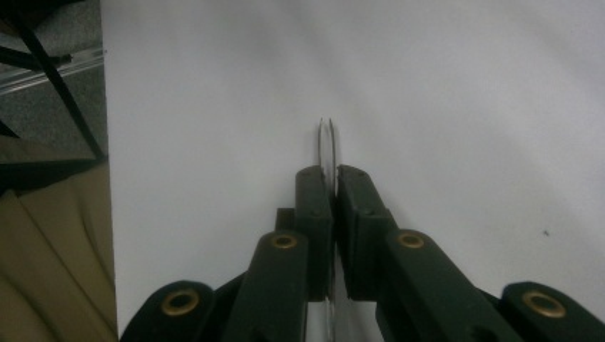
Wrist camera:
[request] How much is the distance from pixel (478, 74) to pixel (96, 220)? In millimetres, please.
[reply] My estimate is 228 mm.
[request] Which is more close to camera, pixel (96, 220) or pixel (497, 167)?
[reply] Pixel (497, 167), it seems.
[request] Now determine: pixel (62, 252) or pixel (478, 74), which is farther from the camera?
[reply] Looks like pixel (62, 252).
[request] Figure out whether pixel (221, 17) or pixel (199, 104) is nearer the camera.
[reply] That's pixel (199, 104).
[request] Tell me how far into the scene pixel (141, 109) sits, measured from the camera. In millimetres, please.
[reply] The camera is 139 mm from pixel (141, 109).
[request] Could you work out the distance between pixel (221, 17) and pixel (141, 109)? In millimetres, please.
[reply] The distance is about 64 mm.
